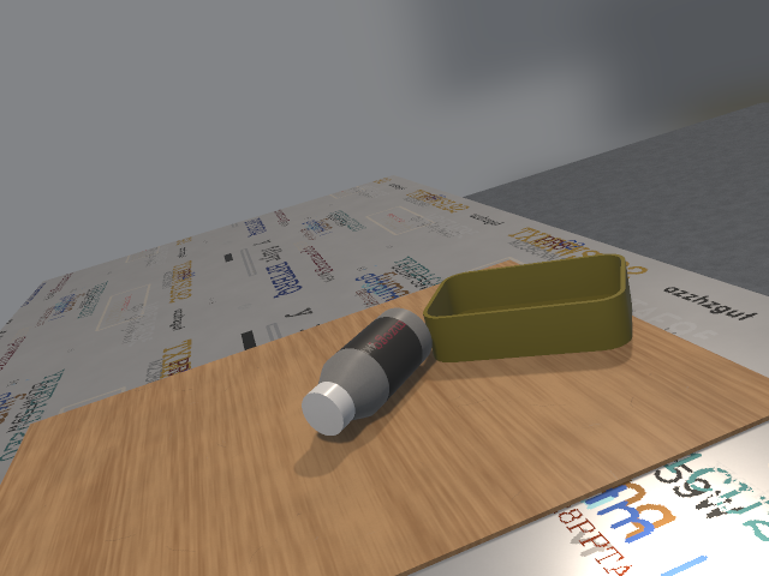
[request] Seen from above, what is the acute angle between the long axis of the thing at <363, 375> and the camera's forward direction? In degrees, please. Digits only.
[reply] 35
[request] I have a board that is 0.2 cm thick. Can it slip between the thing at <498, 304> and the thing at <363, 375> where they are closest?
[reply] yes
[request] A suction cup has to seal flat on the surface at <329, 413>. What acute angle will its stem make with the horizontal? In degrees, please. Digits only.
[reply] 0
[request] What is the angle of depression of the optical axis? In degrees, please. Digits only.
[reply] 18
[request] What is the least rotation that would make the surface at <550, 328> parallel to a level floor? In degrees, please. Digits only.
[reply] 90
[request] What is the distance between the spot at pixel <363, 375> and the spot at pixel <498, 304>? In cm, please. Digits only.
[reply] 17.2
